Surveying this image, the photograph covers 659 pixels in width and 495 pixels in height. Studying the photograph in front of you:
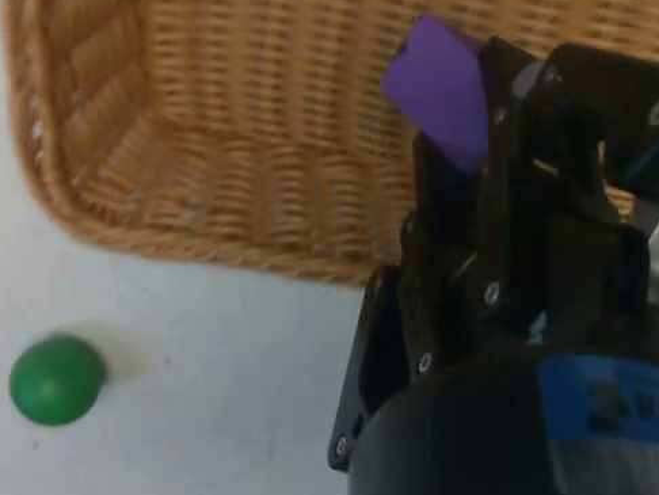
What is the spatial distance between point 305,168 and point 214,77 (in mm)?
51

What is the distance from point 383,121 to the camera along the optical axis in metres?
0.333

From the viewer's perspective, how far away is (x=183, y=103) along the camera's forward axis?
33.7 cm

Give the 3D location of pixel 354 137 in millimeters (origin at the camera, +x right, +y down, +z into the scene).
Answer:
(10, -45, 339)

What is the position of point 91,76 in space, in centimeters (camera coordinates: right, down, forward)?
(-8.6, -6.2, 30.3)

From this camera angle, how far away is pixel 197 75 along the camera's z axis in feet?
1.078

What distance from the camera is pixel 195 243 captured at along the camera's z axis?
1.028 feet

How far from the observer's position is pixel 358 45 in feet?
1.034

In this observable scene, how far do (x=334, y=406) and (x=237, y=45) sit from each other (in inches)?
8.22

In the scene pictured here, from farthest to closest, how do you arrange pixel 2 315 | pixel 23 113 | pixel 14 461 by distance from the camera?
pixel 14 461 → pixel 2 315 → pixel 23 113

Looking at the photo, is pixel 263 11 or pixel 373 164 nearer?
pixel 263 11

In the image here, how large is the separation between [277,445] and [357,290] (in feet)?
0.399

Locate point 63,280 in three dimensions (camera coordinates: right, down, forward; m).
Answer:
(-0.131, 0.016, 0.414)

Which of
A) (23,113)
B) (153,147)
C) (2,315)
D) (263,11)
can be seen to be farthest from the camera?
(2,315)

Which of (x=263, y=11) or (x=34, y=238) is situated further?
(x=34, y=238)

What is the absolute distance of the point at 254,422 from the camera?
460 mm

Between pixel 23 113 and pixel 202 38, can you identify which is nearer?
pixel 23 113

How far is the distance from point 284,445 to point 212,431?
0.041m

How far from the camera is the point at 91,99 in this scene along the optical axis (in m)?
0.308

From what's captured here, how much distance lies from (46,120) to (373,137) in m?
0.125

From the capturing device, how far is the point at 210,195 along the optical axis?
327 mm

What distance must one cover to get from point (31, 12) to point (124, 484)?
0.321 meters

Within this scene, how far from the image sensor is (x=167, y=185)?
328mm
